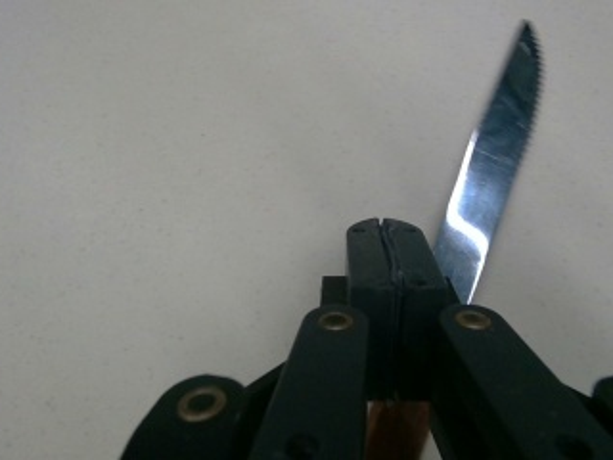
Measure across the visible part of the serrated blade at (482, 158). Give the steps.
Physical size ≈ 1.5 cm
Edges: (465, 153), (516, 170)
Size in the image = sqrt((516 - 465)^2 + (170 - 153)^2) = 54 px
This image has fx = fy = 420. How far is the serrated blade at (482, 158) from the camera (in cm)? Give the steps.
Distance = focal length * physical size / size in the image = 420 * 1.5 / 54 = 11.7 cm
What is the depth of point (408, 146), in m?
0.13
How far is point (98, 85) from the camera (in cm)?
13.9
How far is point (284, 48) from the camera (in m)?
0.14
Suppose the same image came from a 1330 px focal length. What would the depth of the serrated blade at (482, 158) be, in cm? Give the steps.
Distance = focal length * physical size / size in the image = 1330 * 1.5 / 54 = 36.9 cm
